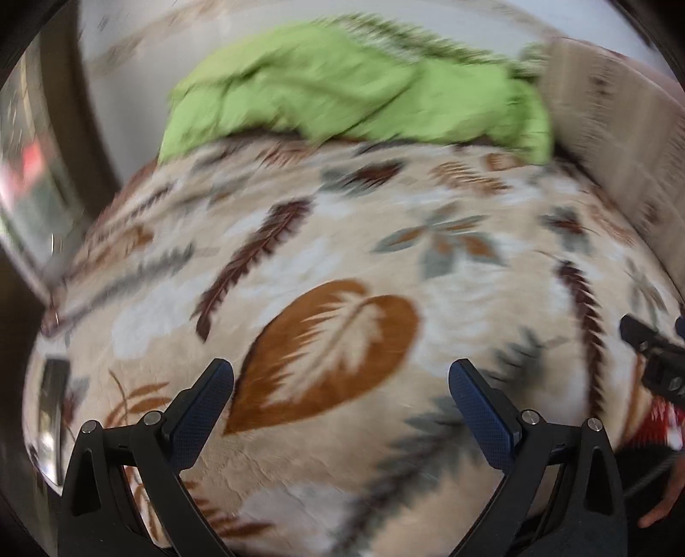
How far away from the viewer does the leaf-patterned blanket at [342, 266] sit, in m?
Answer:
0.266 m.
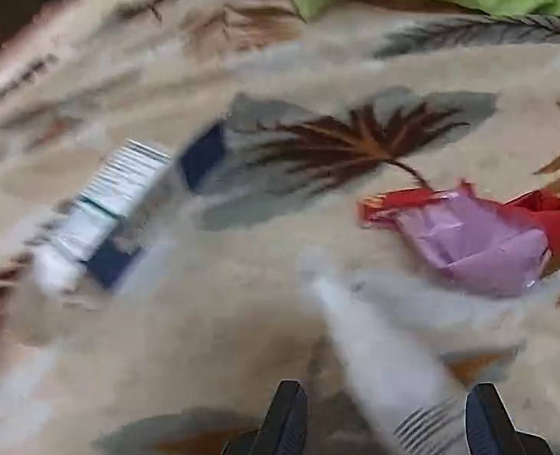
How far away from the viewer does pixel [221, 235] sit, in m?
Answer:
0.229 m.
